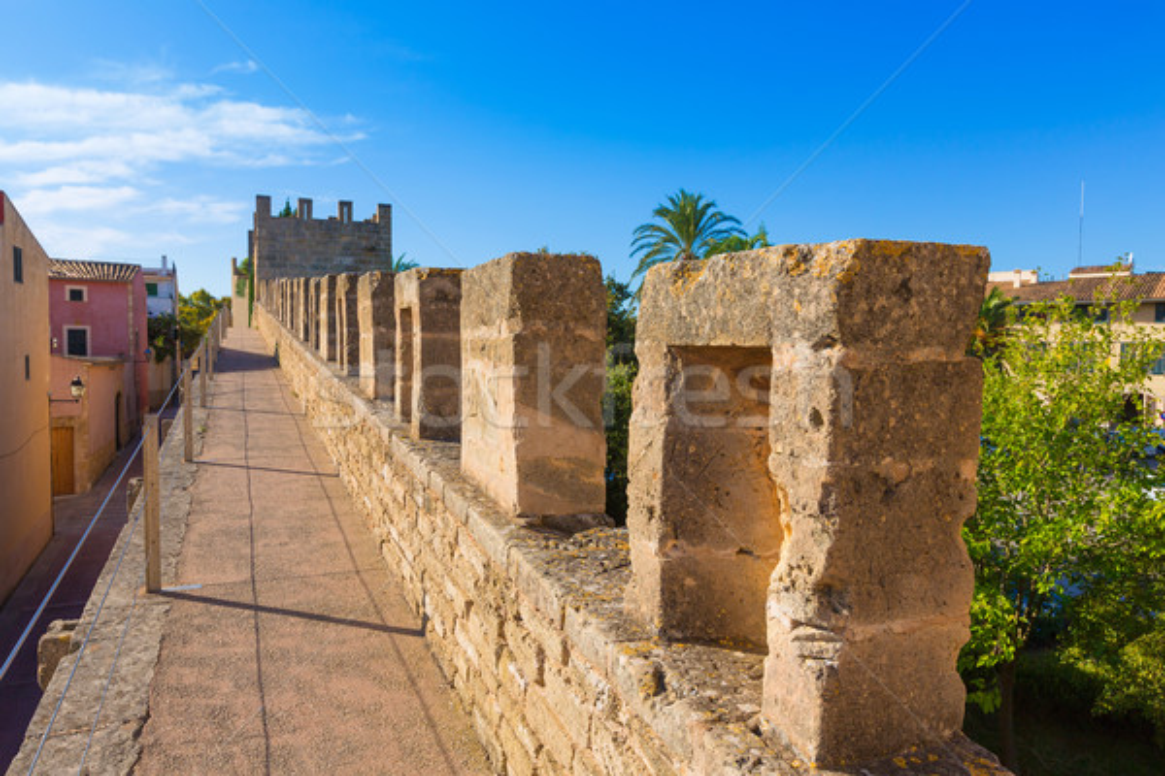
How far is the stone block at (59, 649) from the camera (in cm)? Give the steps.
Opposite edges: (79, 621), (36, 679)
Physical span ≈ 39.3 cm
Span in the image = √((79 − 36)² + (679 − 621)²) = 72 px
Focal length ≈ 830 px
Distance = focal length × physical span / span in the image = 830 × 39.3 / 72 = 453.0 cm
